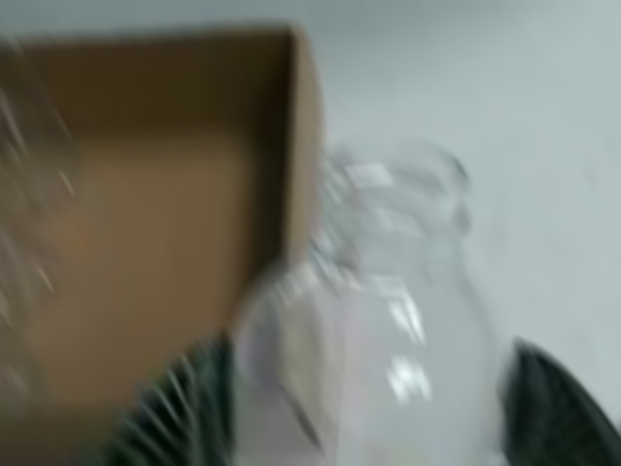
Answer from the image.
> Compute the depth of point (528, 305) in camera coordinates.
29.7 cm
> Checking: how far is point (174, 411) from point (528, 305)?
20.8 cm
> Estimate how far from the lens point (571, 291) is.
29.8 cm
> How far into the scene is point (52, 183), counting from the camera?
34.9 cm
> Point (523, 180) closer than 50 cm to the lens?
Yes
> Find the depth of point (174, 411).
11.5 cm
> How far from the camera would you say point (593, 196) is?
31.9 cm
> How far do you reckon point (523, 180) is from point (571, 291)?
5.5 cm
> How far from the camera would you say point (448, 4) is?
39.0 cm
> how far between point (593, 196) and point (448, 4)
12.7 cm
